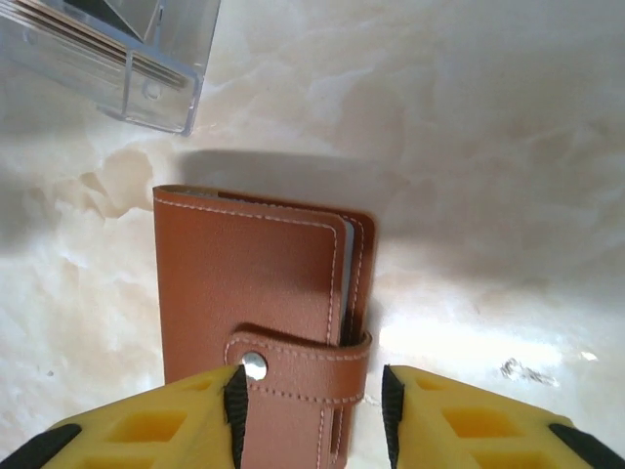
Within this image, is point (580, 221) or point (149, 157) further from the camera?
point (149, 157)

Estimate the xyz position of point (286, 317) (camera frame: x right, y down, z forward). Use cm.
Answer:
(-0.8, 2.4, 12.0)

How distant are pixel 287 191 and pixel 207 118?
3.9 cm

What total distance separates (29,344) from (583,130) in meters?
0.267

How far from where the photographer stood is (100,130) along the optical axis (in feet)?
0.505

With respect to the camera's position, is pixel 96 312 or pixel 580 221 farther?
pixel 96 312

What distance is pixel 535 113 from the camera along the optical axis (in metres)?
0.100

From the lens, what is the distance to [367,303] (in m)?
0.129

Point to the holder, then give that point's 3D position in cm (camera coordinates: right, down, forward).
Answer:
[244, 274], at (-2.2, 1.1, 12.2)

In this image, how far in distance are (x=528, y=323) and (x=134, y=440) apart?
0.108 metres

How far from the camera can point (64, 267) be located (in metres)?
0.183

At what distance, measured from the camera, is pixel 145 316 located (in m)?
0.172

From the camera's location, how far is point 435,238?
11.8 centimetres

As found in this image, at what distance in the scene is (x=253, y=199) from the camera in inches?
5.38

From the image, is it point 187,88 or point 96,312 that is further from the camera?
point 96,312

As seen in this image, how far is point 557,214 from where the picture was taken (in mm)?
104

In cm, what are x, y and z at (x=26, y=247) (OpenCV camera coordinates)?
(-14.3, 0.4, 19.0)

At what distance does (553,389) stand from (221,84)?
0.474 ft
